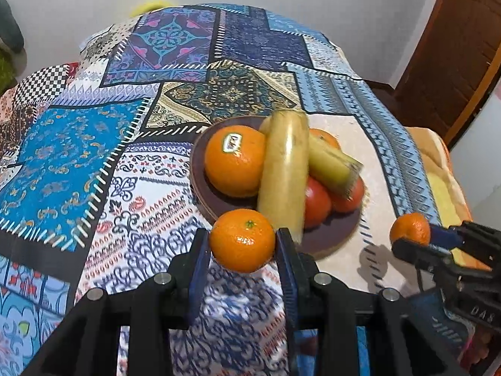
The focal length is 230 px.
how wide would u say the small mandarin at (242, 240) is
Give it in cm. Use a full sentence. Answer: A grasp on the small mandarin at (242, 240) requires a jaw opening of about 3.3 centimetres.
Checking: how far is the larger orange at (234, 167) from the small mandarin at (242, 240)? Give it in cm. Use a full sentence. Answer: A straight line from the larger orange at (234, 167) to the small mandarin at (242, 240) would be 9.0 centimetres long.
